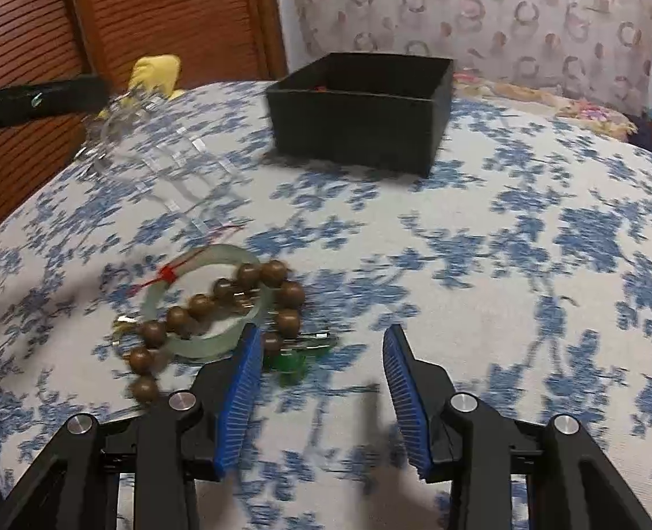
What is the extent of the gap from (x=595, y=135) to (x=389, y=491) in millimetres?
367

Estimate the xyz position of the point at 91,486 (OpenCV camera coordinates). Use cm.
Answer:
(-4.6, 4.5, 4.9)

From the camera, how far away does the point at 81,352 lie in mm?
160

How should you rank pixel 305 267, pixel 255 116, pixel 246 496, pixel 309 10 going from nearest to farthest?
pixel 246 496 → pixel 305 267 → pixel 255 116 → pixel 309 10

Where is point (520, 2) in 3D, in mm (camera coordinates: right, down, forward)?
(1041, -1373, 1272)

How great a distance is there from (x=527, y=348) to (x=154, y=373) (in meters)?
0.173

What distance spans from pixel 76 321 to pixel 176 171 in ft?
0.534

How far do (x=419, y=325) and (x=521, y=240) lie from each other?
87 millimetres

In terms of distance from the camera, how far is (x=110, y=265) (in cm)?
20.7

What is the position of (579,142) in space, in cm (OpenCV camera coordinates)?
(24.2, -11.3, 25.9)

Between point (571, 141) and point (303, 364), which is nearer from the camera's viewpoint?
point (303, 364)

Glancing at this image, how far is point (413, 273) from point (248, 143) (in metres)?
0.205

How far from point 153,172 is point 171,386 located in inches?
8.73

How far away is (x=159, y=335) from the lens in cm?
14.9

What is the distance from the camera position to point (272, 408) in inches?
5.33

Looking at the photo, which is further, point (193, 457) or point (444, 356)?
point (444, 356)

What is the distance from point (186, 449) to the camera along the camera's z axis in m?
0.062

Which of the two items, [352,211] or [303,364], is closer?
[303,364]

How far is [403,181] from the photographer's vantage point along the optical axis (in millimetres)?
234

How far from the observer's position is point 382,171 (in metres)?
0.246

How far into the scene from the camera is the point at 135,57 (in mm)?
758

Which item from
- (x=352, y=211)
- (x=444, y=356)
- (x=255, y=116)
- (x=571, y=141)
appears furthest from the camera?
(x=255, y=116)

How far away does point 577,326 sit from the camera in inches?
5.49
